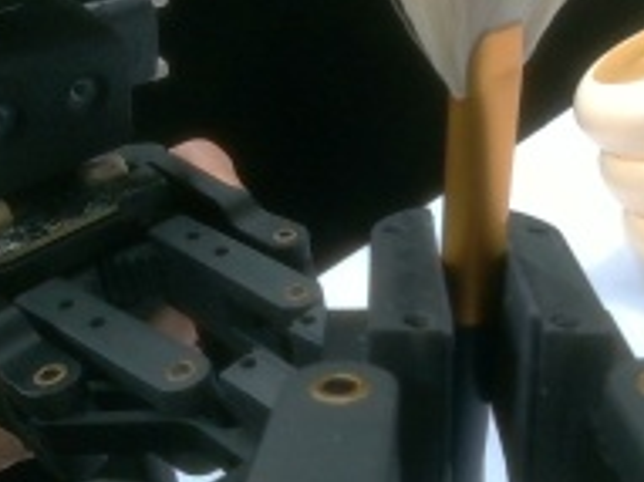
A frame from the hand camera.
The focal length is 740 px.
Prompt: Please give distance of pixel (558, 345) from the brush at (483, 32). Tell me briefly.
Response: 35 mm or so.

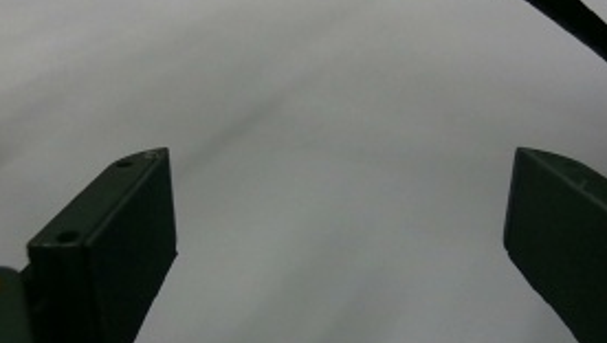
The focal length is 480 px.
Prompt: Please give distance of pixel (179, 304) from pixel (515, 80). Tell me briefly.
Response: 251 mm or so.

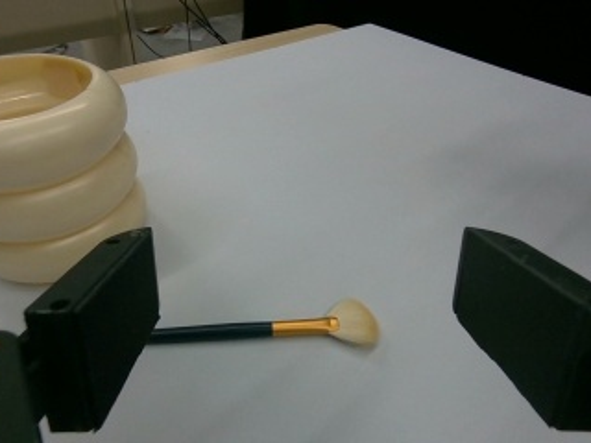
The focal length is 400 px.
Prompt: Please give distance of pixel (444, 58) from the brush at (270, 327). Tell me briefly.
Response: 519 mm or so.

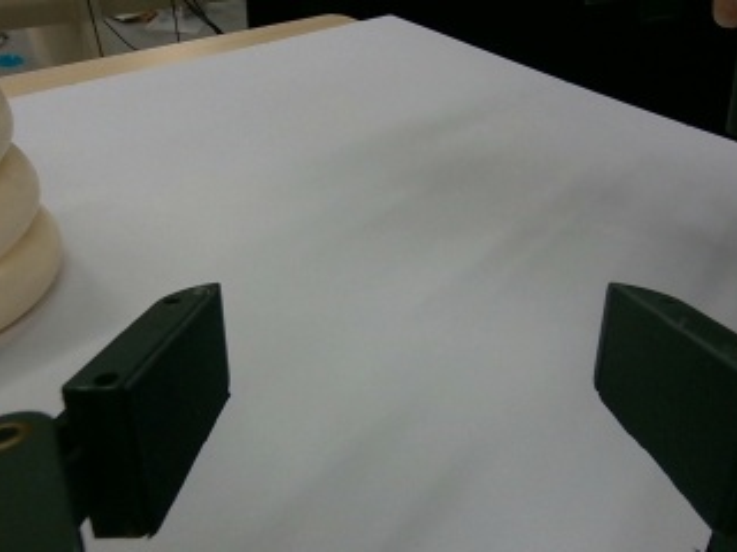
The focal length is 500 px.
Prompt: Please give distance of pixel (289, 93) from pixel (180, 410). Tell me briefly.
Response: 417 mm or so.

